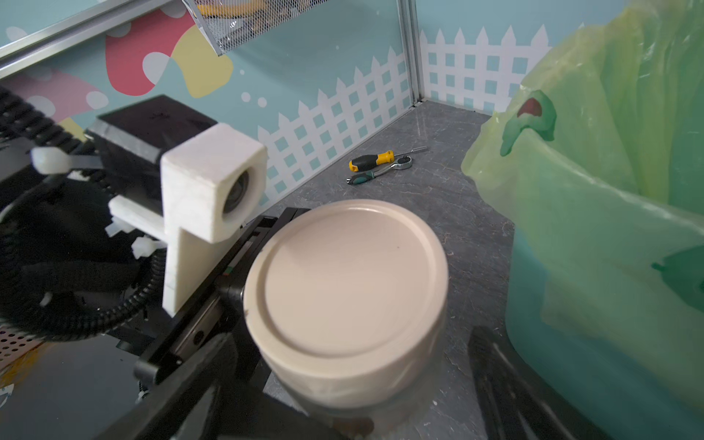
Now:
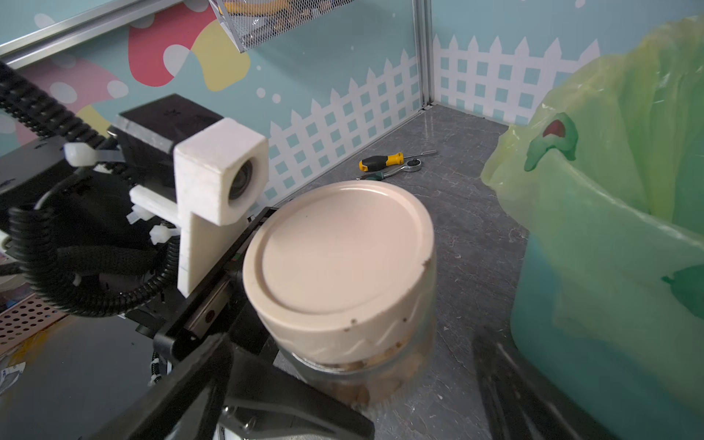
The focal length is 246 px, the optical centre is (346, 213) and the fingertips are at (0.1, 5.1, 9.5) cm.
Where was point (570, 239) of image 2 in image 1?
[553, 228]
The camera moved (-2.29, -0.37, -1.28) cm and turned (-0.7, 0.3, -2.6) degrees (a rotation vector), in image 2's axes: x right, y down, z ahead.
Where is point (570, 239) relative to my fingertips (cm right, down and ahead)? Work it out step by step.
Match in image 1: (553, 228)
Lens distortion: small
Without the rotation = (553, 228) rotated by (0.7, -0.3, 2.6) degrees = (550, 234)
Parallax in x = 550 - 570 = -20 px
Pixels from centre = 550 - 346 = 204 px
Depth = (focal length * move right - pixels from centre * move ahead) / parallax = (246 * (-2.29) - 204 * (-1.28)) / (-20) = (-563.34 - (-261.12)) / (-20) = -302.22 / (-20) = 15.1 cm
Right of the camera = (x - centre x) * depth / focal length = (570 - 346) * 15.1 / 246 = 13.7 cm
Down from the camera = (y - centre y) * depth / focal length = (239 - 213) * 15.1 / 246 = 1.6 cm
Offset = (right, down, depth) - fingertips = (13.7, 1.6, 15.1) - (0.1, 5.1, 9.5) = (13.6, -3.5, 5.6) cm
Between the fingers? no
